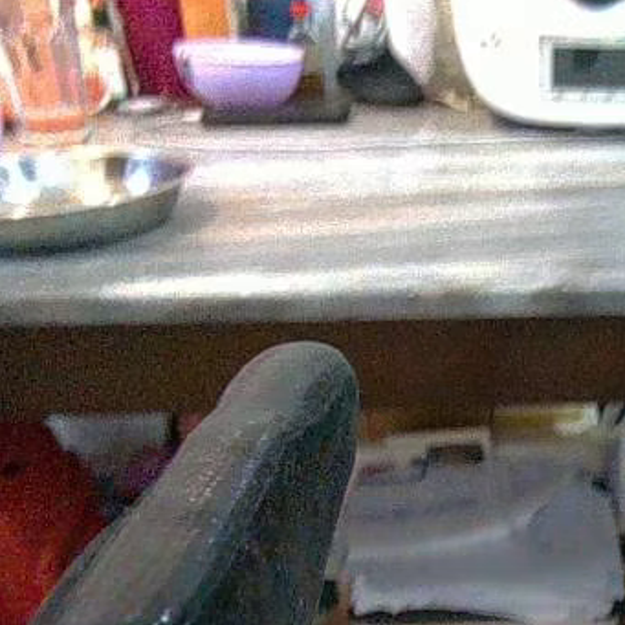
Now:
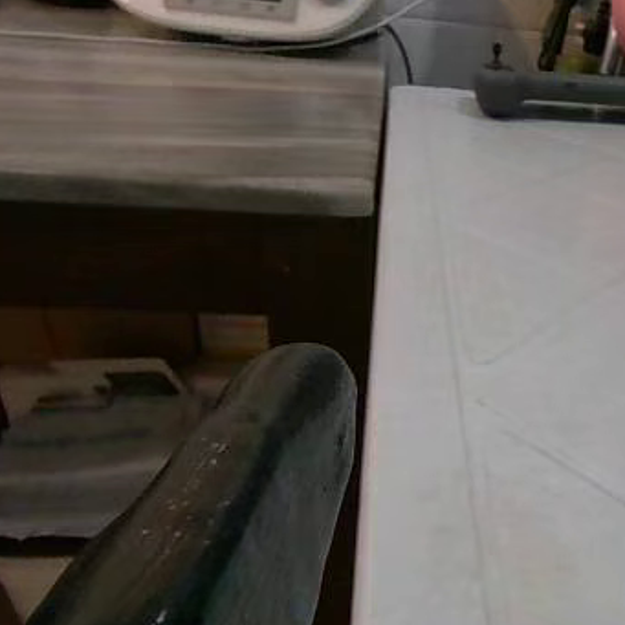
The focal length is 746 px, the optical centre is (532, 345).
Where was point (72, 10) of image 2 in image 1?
[401, 110]
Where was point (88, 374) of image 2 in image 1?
[409, 448]
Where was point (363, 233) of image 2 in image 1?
out of view
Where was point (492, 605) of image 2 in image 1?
out of view
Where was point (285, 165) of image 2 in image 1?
out of view
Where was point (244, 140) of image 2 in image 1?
out of view
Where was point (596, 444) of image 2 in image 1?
out of view
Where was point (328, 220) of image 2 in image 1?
out of view
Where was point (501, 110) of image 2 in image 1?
out of view
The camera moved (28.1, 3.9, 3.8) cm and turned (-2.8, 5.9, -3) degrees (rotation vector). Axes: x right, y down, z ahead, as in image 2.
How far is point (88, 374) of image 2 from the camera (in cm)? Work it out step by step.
Same point in image 1: (409, 448)
Lens distortion: small
With the camera's turn undone = (409, 448) rotated by (2.8, -5.9, 3) degrees = (325, 404)
Shift in x = 325 − 88 = 237 px
Pixels from centre = 325 − 532 = -207 px
Depth = (focal length × move right − pixels from centre × move ahead) ÷ shift = (746 × 28.1 − (-207) × 3.8) ÷ 237 = (20962.6 − (-786.6)) ÷ 237 = 21749.2 ÷ 237 = 91.8 cm
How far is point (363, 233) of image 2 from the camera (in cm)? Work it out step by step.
Same point in image 1: out of view, so can't triangulate
Depth ≈ 41.0 cm
